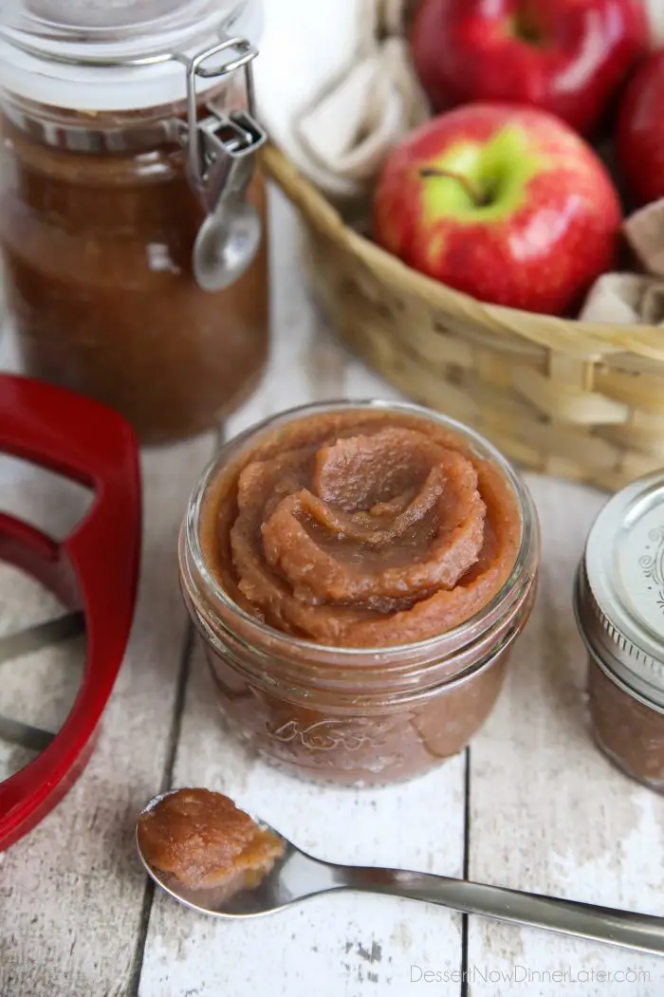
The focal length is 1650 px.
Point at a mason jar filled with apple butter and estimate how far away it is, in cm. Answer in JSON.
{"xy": [359, 586], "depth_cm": 35.4}
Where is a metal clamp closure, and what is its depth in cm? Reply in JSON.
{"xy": [220, 128], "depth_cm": 40.0}
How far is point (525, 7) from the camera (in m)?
0.462
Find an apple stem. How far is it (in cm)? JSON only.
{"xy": [460, 179], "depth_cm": 43.6}
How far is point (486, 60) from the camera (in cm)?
46.0
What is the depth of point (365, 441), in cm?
38.1
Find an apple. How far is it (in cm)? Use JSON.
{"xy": [501, 208], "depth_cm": 43.2}
